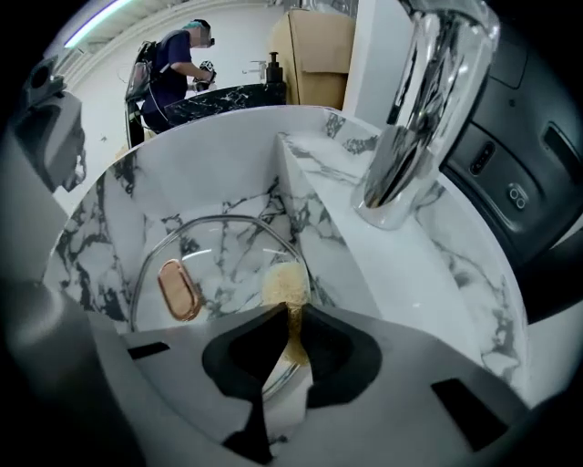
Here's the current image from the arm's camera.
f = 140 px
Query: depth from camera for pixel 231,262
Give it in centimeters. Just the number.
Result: 20.9
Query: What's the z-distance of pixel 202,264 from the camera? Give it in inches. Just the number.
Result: 7.9
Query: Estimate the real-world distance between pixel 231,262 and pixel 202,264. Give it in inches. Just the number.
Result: 2.1
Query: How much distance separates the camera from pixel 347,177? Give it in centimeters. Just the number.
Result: 12.9
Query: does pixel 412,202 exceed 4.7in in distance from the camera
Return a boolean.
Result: false
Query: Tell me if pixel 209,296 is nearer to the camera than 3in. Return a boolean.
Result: false
